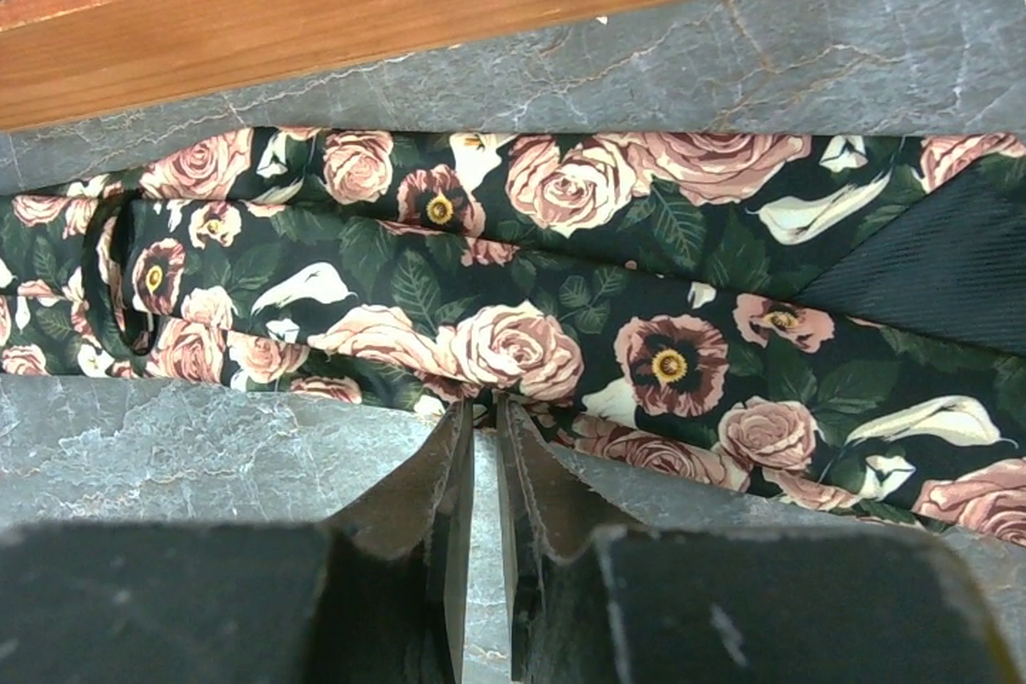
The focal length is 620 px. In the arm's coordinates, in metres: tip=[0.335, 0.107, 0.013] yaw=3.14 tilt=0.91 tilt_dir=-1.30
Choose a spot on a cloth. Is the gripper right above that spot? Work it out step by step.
Cloth: at (597, 274)
Spot straight below the gripper: (484, 413)
Error right in the picture ~ 0.028 m
Error up in the picture ~ 0.032 m
Picture right, in the arm's axes = (cos(yaw), sin(yaw)) = (cos(3.14), sin(3.14)) = (-1.000, 0.002)
Picture up, in the arm's axes = (-sin(yaw), cos(yaw)) = (-0.002, -1.000)
Move = error right * picture right + error up * picture up = 0.028 * (-1.000, 0.002) + 0.032 * (-0.002, -1.000) = (-0.028, -0.032) m
Goal = tip + move = (0.335, 0.107) + (-0.028, -0.032) = (0.307, 0.075) m
Distance to move = sqrt((-0.028)**2 + (-0.032)**2) = 0.043 m
Lined up (within 0.02 m)? 0.043 >= 0.02, so no
